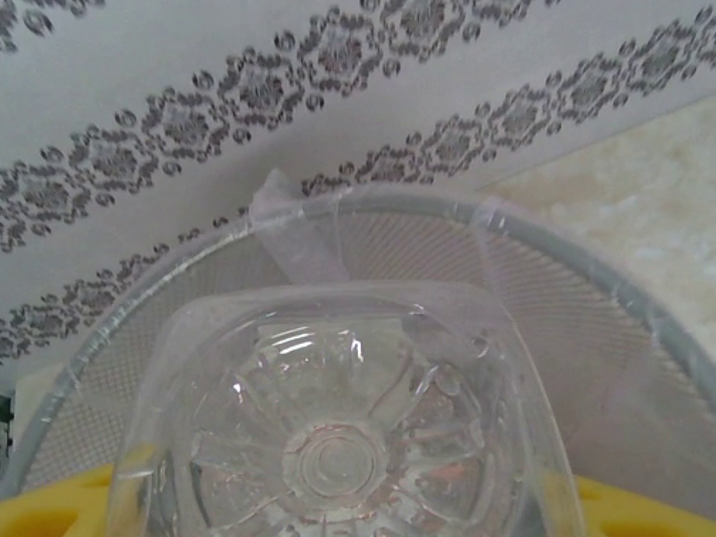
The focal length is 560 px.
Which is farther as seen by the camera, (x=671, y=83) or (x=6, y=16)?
(x=671, y=83)

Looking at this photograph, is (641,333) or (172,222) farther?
(172,222)

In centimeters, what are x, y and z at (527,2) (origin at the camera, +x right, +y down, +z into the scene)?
(11.5, -18.1, 38.7)

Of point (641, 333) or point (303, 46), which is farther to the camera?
point (303, 46)

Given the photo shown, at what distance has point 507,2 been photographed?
1.259 feet

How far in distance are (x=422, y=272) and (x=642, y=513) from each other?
0.536 ft

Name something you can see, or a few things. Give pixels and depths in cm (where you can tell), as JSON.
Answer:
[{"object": "bin", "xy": [635, 353], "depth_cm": 18.3}, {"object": "clear bottle", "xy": [330, 468]}]

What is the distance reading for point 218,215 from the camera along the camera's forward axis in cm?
47.5

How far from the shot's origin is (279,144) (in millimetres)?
431

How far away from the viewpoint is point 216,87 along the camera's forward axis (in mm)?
376

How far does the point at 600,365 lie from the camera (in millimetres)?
202

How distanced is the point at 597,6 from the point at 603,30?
0.078 feet

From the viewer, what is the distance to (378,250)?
23.2 centimetres

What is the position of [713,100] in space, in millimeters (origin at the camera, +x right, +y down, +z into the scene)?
(320, -151, 512)

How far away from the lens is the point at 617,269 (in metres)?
0.181

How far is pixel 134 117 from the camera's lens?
376mm

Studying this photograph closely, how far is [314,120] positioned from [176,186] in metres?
0.120

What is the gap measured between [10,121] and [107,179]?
0.075 m
